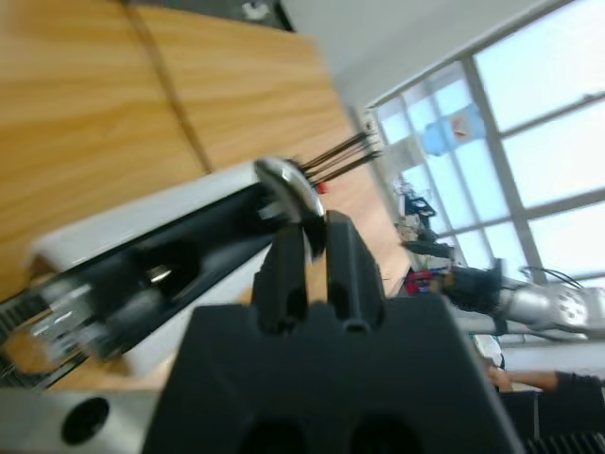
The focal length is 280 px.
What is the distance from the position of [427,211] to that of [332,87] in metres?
2.075

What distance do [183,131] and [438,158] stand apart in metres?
2.519

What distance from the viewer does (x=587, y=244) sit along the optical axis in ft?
7.480

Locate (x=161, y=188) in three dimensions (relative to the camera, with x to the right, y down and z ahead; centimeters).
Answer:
(-20.6, -7.9, 39.1)

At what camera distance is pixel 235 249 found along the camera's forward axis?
201 mm

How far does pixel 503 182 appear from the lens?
235.3 cm

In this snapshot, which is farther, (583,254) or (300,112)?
(583,254)

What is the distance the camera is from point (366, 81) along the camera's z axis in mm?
2133

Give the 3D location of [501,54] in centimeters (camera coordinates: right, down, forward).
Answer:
(135.2, -133.8, 193.3)

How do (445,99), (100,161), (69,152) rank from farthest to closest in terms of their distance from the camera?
(445,99)
(100,161)
(69,152)

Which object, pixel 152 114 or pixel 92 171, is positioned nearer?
pixel 92 171

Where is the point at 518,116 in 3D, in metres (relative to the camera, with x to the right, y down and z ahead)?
(1.566, -0.958, 2.073)

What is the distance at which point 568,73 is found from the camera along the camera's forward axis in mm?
1802

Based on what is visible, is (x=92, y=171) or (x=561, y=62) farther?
(x=561, y=62)

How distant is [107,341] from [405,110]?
272.5cm

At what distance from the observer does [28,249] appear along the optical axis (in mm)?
275

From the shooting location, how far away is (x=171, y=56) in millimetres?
446

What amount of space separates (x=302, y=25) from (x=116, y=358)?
8.491 feet

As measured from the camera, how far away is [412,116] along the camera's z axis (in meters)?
2.409

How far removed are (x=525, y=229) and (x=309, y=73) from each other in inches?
100.78

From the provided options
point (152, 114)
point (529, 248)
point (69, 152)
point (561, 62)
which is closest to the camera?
point (69, 152)

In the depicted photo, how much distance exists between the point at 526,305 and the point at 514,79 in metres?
2.324

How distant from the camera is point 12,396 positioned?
22.7 cm
